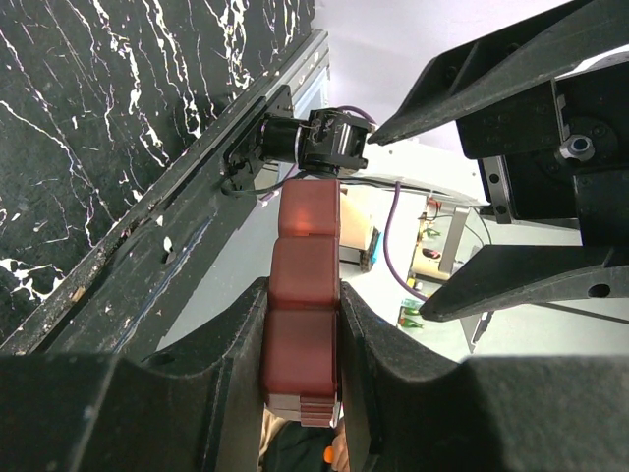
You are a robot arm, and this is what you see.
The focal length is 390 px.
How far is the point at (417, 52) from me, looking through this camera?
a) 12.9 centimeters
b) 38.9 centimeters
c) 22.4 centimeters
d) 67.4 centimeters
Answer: d
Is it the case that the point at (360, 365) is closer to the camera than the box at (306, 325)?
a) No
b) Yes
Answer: b
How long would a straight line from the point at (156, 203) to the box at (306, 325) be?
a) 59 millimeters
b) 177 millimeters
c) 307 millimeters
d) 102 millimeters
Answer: c
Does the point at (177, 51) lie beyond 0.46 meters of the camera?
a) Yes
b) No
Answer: b
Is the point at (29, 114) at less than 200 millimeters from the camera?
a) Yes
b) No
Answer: b
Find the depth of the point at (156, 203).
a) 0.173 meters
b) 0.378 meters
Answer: b
